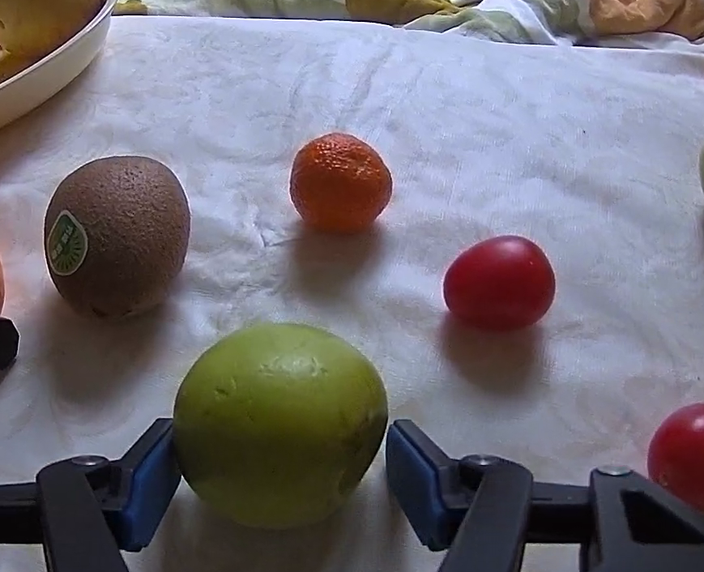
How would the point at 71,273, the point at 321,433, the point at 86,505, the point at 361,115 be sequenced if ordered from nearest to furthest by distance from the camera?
1. the point at 86,505
2. the point at 321,433
3. the point at 71,273
4. the point at 361,115

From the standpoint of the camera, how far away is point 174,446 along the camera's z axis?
0.12 m

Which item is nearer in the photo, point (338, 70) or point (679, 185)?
point (679, 185)

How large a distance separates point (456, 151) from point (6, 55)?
0.30 m

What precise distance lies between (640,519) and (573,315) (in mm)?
117

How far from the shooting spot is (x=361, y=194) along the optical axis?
0.663 ft

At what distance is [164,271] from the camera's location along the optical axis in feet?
0.61

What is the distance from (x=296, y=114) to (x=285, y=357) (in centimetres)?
17.7

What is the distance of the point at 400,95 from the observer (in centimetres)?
27.3

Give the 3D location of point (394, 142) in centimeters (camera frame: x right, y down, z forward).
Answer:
(1.9, -6.1, 25.1)

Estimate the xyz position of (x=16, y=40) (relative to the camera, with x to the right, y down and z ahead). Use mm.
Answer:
(-196, -149, 298)

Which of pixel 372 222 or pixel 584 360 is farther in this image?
pixel 372 222

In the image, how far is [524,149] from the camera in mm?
246

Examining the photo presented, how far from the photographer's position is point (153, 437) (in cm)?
11.6

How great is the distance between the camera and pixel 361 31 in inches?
12.63

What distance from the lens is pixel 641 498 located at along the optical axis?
0.08m

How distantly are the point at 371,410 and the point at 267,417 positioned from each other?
2.2cm

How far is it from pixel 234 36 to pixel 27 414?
0.24m

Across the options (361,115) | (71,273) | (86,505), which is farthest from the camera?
(361,115)

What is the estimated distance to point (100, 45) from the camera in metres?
0.31

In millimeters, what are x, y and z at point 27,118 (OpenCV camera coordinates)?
(-177, -94, 289)

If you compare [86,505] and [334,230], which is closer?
[86,505]

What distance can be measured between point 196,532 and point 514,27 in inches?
22.70
